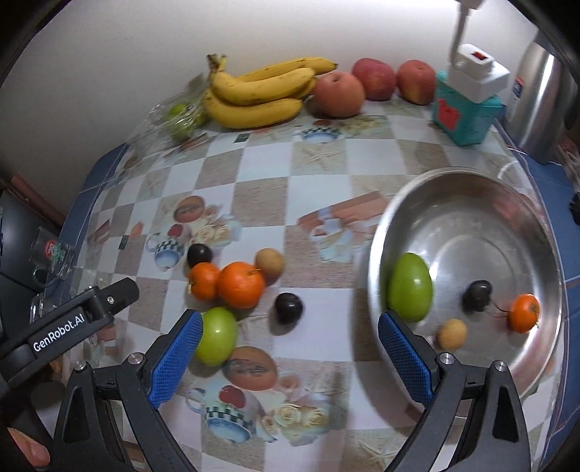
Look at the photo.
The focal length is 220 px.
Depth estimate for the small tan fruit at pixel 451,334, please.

12.7 centimeters.

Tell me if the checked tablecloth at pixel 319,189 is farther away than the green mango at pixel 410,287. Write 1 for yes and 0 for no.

1

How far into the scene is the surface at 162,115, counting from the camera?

38.0 centimeters.

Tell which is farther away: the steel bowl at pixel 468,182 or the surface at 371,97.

The surface at 371,97.

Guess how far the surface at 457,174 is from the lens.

16.3 centimeters.

